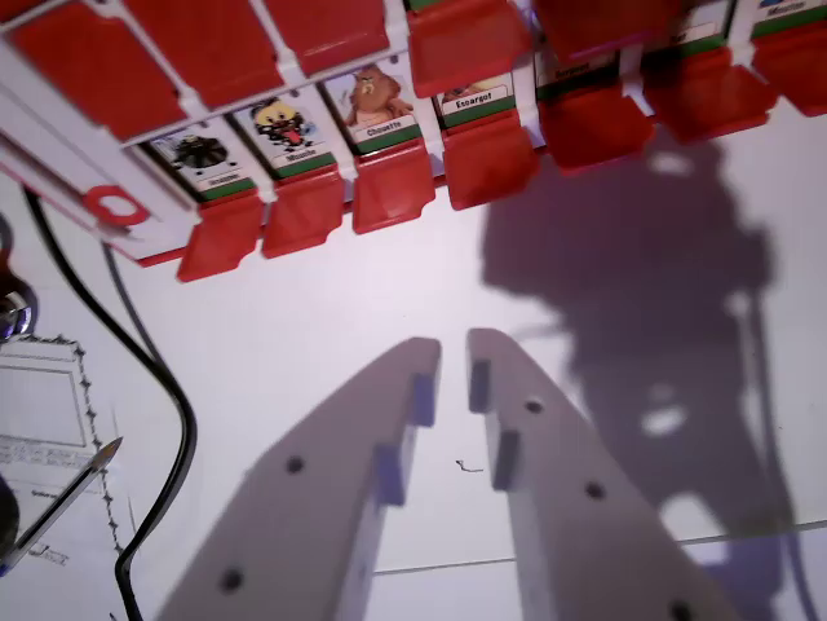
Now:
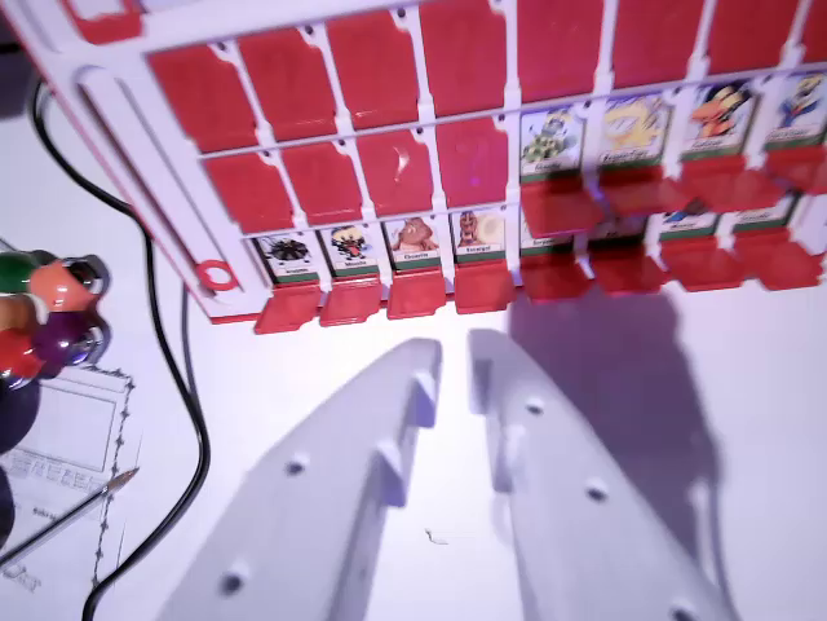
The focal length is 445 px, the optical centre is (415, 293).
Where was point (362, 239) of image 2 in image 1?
[299, 117]
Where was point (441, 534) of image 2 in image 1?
[473, 463]
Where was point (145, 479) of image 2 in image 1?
[132, 447]
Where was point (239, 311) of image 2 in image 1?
[168, 246]
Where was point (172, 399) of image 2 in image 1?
[131, 360]
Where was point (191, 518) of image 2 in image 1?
[195, 478]
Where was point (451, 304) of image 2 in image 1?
[443, 193]
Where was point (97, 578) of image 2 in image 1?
[120, 546]
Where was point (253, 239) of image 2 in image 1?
[142, 146]
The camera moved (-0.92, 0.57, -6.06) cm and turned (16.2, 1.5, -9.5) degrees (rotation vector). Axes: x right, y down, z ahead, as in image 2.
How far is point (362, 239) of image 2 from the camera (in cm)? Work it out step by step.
Match in image 1: (299, 117)
Lens distortion: small
With the camera's turn undone = (299, 117) rotated by (-16.2, -1.5, 9.5) degrees = (314, 234)
Shift in x = 314 − 362 = -48 px
Pixels from centre = 314 − 415 = -101 px
Depth = (focal length × move right − pixels from centre × move ahead) / shift = (445 × (-0.92) − (-101) × (-6.06)) / (-48) = (-409.4 − 612.06) / (-48) = -1021.46 / (-48) = 21.3 cm
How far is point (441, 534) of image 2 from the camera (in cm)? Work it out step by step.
Match in image 1: (473, 463)
Lens distortion: small
With the camera's turn undone = (473, 463) rotated by (-16.2, -1.5, 9.5) degrees = (425, 637)
Shift in y = 637 − 534 = 103 px
Pixels from centre = 637 − 293 = 344 px
Depth = (focal length × move down − pixels from centre × move ahead) / shift = (445 × 0.57 − 344 × (-6.06)) / 103 = (253.65 − (-2084.64)) / 103 = 2338.29 / 103 = 22.7 cm
